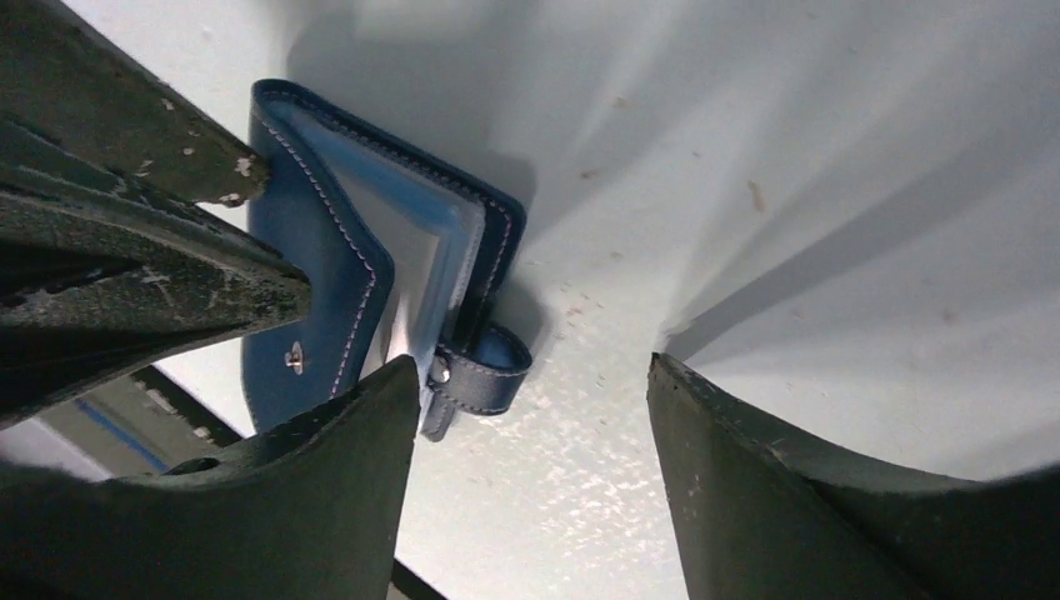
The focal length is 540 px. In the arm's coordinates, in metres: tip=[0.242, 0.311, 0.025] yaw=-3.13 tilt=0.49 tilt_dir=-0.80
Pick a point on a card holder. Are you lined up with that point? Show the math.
Card holder: at (399, 231)
Spot straight below the gripper: (546, 341)
Offset right in the image ~ -0.033 m
Offset up in the image ~ 0.037 m
Image right, in the arm's axes = (cos(yaw), sin(yaw)) = (cos(-3.13), sin(-3.13)) = (-1.000, -0.012)
Image up, in the arm's axes = (-sin(yaw), cos(yaw)) = (0.012, -1.000)
Move = offset right * image right + offset up * image up = -0.033 * (-1.000, -0.012) + 0.037 * (0.012, -1.000) = (0.033, -0.037) m
New position = tip + move = (0.242, 0.311) + (0.033, -0.037) = (0.275, 0.274) m
Distance to move = sqrt(0.033**2 + (-0.037)**2) = 0.050 m
Lined up (within 0.02 m)? 0.050 >= 0.02, so no
